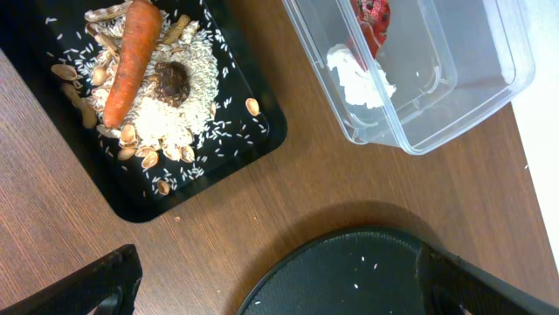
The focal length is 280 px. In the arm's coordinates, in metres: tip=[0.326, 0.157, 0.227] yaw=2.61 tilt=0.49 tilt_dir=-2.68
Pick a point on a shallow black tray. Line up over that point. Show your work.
Shallow black tray: pixel (28, 39)
Where the gripper would land: (222, 178)
Gap right in the image: about -0.176 m
Gap up in the image: about 0.131 m
Image right, in the arm's axes = (cos(yaw), sin(yaw)) = (cos(2.61), sin(2.61)) = (-0.862, 0.507)
Image up, in the arm's axes = (-sin(yaw), cos(yaw)) = (-0.507, -0.862)
Move = gap right * image right + gap up * image up = -0.176 * (-0.862, 0.507) + 0.131 * (-0.507, -0.862) = (0.085, -0.202) m
New position = tip + move = (0.326, 0.157) + (0.085, -0.202) = (0.411, -0.045) m
Distance to move = sqrt(0.085^2 + (-0.202)^2) = 0.219 m
Lined up to begin with (within 0.02 m)? 0.219 >= 0.02, so no
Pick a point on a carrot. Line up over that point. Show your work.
Carrot: pixel (142, 25)
Where the gripper would land: (222, 178)
Gap right in the image: about -0.073 m
Gap up in the image: about 0.145 m
Image right, in the arm's axes = (cos(yaw), sin(yaw)) = (cos(2.61), sin(2.61)) = (-0.862, 0.507)
Image up, in the arm's axes = (-sin(yaw), cos(yaw)) = (-0.507, -0.862)
Move = gap right * image right + gap up * image up = -0.073 * (-0.862, 0.507) + 0.145 * (-0.507, -0.862) = (-0.011, -0.162) m
New position = tip + move = (0.326, 0.157) + (-0.011, -0.162) = (0.315, -0.005) m
Distance to move = sqrt((-0.011)^2 + (-0.162)^2) = 0.162 m
Lined up to begin with (within 0.02 m)? 0.162 >= 0.02, so no
